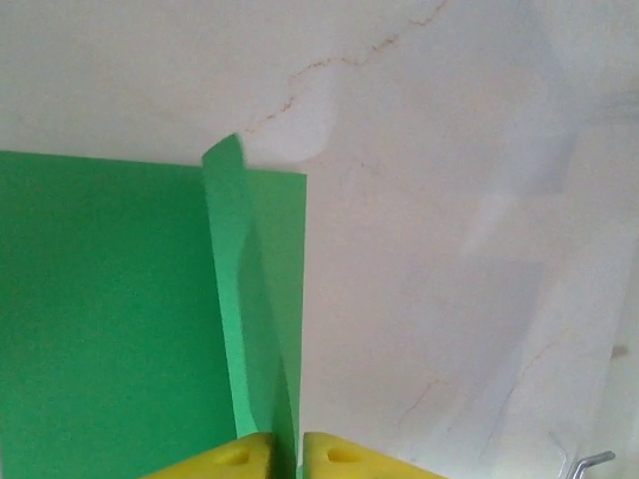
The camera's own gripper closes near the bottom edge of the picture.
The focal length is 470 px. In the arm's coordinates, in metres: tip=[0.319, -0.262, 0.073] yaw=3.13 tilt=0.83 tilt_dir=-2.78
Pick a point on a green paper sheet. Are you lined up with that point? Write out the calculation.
Green paper sheet: at (104, 343)
Spot straight below the gripper: (151, 384)
Offset right in the picture: about -0.012 m
Offset up in the picture: about 0.015 m
Picture right, in the arm's axes = (cos(yaw), sin(yaw)) = (cos(3.13), sin(3.13)) = (-1.000, 0.012)
Picture up, in the arm's axes = (-sin(yaw), cos(yaw)) = (-0.012, -1.000)
Move = offset right * picture right + offset up * picture up = -0.012 * (-1.000, 0.012) + 0.015 * (-0.012, -1.000) = (0.012, -0.015) m
Goal = tip + move = (0.319, -0.262) + (0.012, -0.015) = (0.331, -0.277) m
Distance to move = sqrt(0.012^2 + (-0.015)^2) = 0.019 m
Lined up (within 0.02 m)? 0.019 < 0.02, so yes
